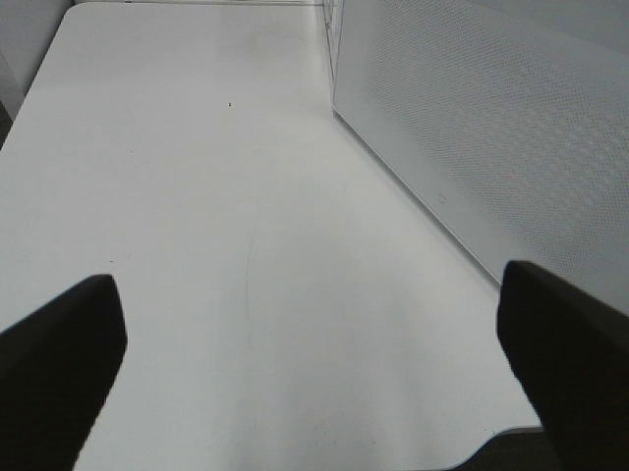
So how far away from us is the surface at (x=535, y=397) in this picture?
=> Close to 10.9 cm.
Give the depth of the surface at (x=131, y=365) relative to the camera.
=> Roughly 35.3 cm from the viewpoint.
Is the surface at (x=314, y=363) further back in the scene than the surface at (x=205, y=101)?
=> no
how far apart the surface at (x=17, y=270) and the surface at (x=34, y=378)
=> Roughly 36.9 cm in a straight line.
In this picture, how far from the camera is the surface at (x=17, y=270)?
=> 40.0 cm from the camera.
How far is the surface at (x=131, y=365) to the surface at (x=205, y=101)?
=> My estimate is 31.0 cm.
